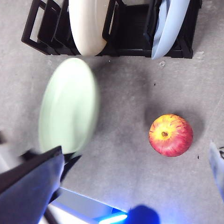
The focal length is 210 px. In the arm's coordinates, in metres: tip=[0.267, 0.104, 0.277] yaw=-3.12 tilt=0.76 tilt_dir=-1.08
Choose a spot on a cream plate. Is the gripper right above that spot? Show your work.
Cream plate: at (88, 26)
Where the gripper would land: (196, 166)
Gap right in the image ~ -0.137 m
Gap up in the image ~ 0.218 m
Image right, in the arm's axes = (cos(yaw), sin(yaw)) = (cos(-3.12), sin(-3.12)) = (-1.000, -0.022)
Image up, in the arm's axes = (-sin(yaw), cos(yaw)) = (0.022, -1.000)
Move = gap right * image right + gap up * image up = -0.137 * (-1.000, -0.022) + 0.218 * (0.022, -1.000) = (0.142, -0.215) m
Target = tip + move = (0.267, 0.104) + (0.142, -0.215) = (0.409, -0.111) m
Length of the move = sqrt(0.142**2 + (-0.215)**2) = 0.258 m
Lined up (within 0.02 m)? 0.258 >= 0.02, so no
